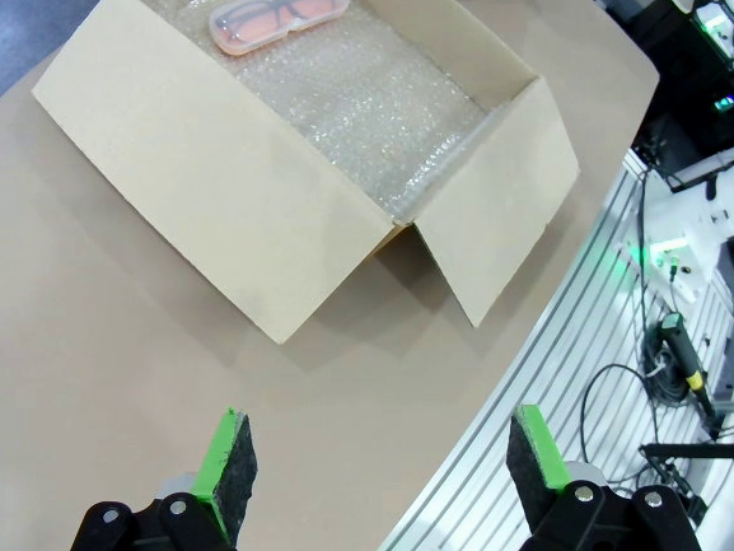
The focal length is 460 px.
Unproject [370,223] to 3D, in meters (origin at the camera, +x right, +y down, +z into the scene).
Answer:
(0.003, -0.039, 0.342)

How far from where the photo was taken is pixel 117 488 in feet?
1.067

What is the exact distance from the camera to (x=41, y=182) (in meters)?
0.356

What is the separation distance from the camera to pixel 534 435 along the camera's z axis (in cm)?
11.3

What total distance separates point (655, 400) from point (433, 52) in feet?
2.304

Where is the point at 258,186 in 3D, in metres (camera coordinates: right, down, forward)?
(-0.082, -0.068, 0.339)

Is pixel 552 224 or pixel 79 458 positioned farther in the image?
pixel 552 224

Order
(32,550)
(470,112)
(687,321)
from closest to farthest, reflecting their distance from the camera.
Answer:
(32,550), (470,112), (687,321)

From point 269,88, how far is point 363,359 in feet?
0.937

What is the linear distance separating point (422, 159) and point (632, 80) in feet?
1.635

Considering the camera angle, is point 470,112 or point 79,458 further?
point 470,112

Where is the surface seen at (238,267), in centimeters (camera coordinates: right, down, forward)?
(-9.9, -0.6, 34.6)

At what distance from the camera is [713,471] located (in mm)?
677

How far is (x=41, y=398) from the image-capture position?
12.59 inches

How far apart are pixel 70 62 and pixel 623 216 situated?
88.0 centimetres

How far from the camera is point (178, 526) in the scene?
0.082 metres

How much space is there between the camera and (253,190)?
339 mm

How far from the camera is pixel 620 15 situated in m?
2.069

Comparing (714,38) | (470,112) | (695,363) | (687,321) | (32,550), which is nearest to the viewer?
(32,550)

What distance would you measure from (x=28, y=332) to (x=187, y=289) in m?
0.156

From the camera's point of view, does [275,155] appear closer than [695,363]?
Yes

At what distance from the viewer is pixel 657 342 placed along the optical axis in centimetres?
72.4

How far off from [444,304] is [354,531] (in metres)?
0.236
